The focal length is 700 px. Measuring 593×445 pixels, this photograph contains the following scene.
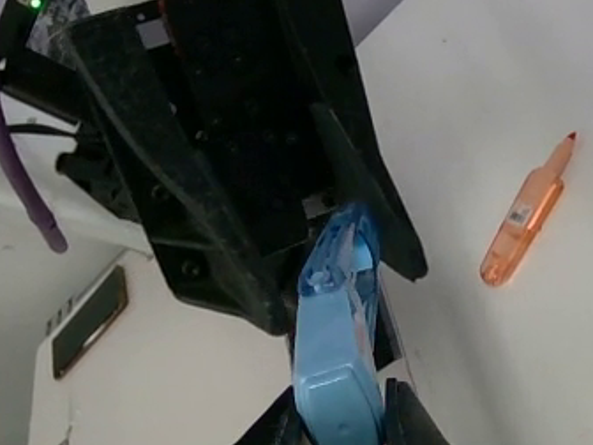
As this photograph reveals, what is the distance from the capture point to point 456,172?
1.772 ft

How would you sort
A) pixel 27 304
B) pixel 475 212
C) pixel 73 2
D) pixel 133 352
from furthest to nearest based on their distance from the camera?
pixel 27 304 → pixel 133 352 → pixel 475 212 → pixel 73 2

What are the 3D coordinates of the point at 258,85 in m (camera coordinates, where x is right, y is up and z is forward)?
(-0.012, 0.047, 0.254)

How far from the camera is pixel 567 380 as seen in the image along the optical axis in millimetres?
391

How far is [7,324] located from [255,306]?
94.2 centimetres

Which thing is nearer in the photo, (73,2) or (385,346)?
(73,2)

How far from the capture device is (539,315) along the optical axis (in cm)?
42.6

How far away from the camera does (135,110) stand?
9.06 inches

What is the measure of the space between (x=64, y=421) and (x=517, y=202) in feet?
2.171

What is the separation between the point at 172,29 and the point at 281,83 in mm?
41

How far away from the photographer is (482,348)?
1.474 ft

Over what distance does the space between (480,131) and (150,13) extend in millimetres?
352

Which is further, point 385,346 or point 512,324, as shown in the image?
point 385,346

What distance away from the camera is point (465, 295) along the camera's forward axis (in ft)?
1.573

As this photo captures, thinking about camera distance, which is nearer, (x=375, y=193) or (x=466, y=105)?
(x=375, y=193)

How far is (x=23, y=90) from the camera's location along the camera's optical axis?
330 mm

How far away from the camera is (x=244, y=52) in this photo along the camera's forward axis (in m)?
0.252

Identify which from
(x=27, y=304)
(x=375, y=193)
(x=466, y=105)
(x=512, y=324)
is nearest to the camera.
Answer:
(x=375, y=193)

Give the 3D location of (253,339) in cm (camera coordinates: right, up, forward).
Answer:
(-4.0, -11.1, 65.5)

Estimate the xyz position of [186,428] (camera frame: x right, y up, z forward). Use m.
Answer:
(-0.107, -0.201, 0.678)

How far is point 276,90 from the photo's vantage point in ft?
0.843

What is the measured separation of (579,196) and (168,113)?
1.012 feet

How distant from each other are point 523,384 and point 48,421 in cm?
70.2
